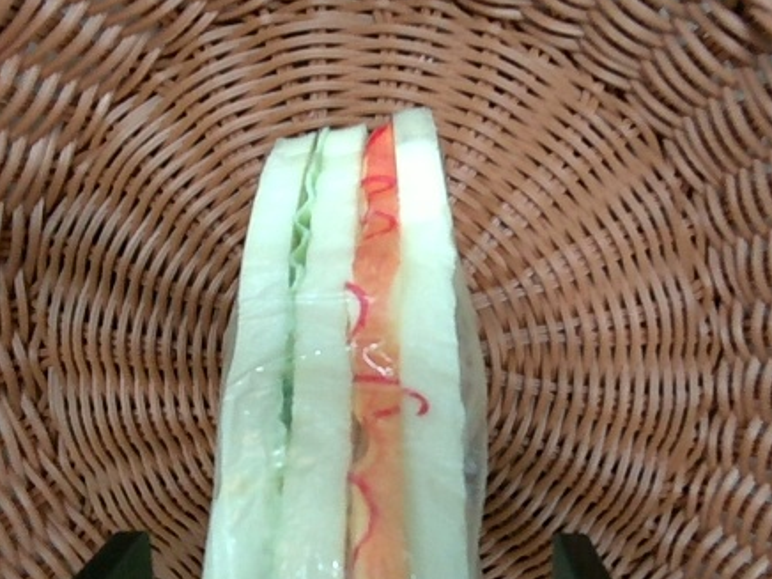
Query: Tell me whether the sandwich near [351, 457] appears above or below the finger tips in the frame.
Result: above
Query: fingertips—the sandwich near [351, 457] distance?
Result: approximately 1.7 in
